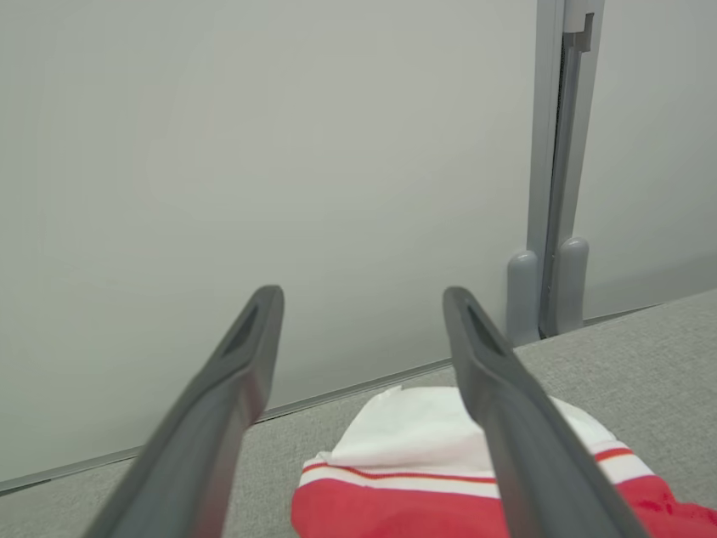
Between the point at (271, 310) and the point at (76, 168), the one closer to the camera is the point at (271, 310).
Of the two, the point at (370, 369) and the point at (321, 177), the one nearest the camera is the point at (321, 177).
The z-distance from the camera to the point at (213, 430) is 6.7 cm.
Along the camera's viewing axis, the point at (148, 111) is 37.3 cm out.
In camera coordinates, the point at (37, 380) has a depth of 53.5 cm.
As the crow flies, the point at (370, 369) to the point at (148, 111) is 40.5 cm.
